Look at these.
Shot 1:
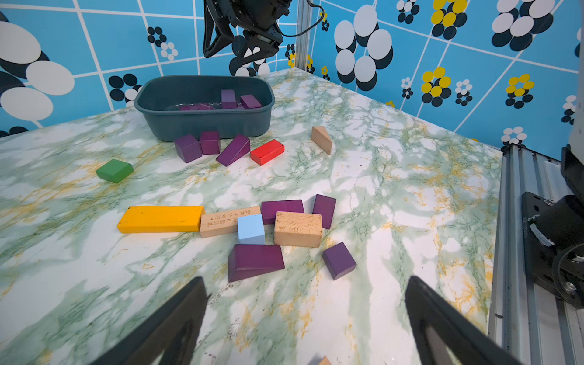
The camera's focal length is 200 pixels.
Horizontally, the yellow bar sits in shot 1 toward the left.
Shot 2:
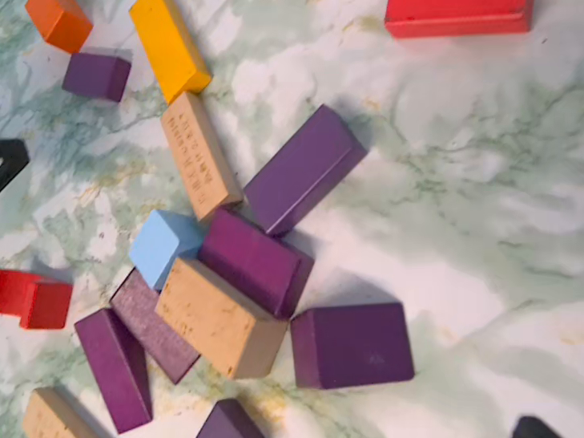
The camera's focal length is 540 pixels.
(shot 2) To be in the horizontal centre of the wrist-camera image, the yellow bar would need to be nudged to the right.
